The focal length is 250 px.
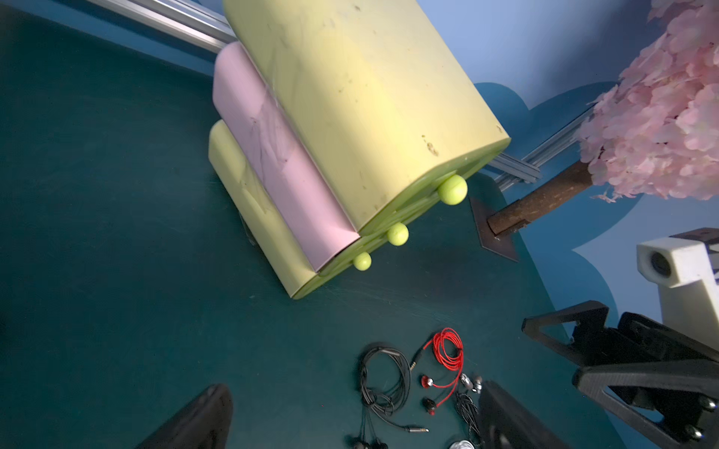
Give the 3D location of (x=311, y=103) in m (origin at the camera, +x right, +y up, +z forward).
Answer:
(-0.029, 0.081, 0.161)

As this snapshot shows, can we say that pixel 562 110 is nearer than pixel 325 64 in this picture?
No

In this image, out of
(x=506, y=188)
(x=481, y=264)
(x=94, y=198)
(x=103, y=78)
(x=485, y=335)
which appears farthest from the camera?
(x=506, y=188)

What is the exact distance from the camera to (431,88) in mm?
188

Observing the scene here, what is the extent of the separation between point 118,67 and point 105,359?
32.7 centimetres

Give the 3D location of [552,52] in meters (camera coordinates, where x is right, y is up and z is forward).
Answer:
(0.388, 0.343, 0.494)

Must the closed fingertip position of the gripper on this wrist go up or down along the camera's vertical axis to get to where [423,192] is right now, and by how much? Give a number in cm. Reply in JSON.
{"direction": "up", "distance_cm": 8.3}

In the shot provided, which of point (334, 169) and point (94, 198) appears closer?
point (334, 169)

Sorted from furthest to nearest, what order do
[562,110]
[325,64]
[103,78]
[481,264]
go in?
1. [562,110]
2. [481,264]
3. [103,78]
4. [325,64]

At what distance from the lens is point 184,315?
0.791ft

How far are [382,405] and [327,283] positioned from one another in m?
0.152

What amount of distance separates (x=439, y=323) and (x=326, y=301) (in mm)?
196

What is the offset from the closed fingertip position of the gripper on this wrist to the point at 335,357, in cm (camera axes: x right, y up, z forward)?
(-2.4, -8.1, 20.1)

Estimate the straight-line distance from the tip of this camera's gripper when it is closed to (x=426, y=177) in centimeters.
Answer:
11.3

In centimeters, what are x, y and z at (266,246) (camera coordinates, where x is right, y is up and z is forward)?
(-9.9, -0.9, 27.9)

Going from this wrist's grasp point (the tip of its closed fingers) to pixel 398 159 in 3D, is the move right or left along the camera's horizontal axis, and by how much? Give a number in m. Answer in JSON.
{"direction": "right", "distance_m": 0.025}

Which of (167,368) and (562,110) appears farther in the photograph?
(562,110)

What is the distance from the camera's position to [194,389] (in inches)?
8.77

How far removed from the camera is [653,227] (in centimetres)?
55.3

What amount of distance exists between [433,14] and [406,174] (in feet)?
1.306

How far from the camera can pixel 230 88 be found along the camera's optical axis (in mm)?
212

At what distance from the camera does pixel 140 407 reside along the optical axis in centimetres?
20.1

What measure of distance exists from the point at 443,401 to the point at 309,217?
0.308m

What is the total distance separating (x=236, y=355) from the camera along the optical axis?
0.817 ft

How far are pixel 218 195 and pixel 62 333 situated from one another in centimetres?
17.5

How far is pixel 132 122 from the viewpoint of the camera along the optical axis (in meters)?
0.295

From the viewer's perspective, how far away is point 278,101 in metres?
0.185
